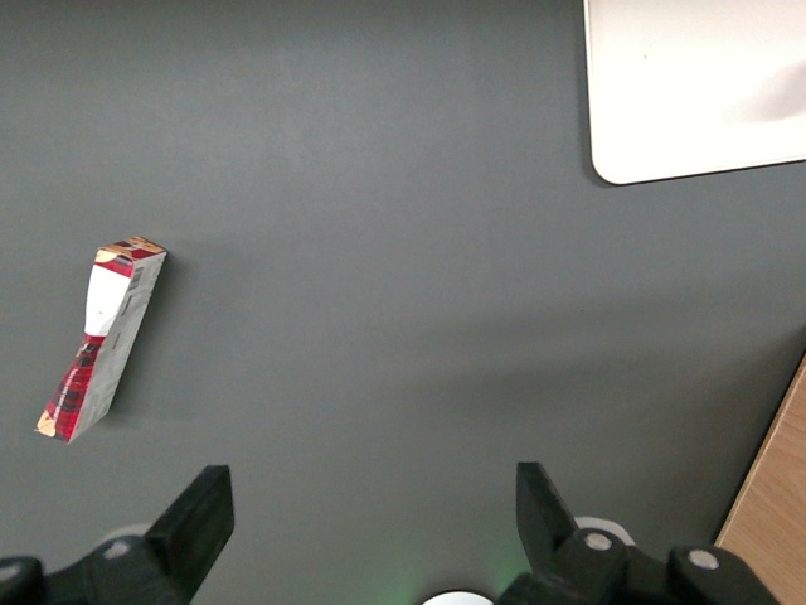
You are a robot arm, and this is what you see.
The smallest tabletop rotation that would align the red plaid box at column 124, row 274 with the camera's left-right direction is 64 deg.
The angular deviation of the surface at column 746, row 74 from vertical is 90 deg.
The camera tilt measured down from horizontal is 78 deg.
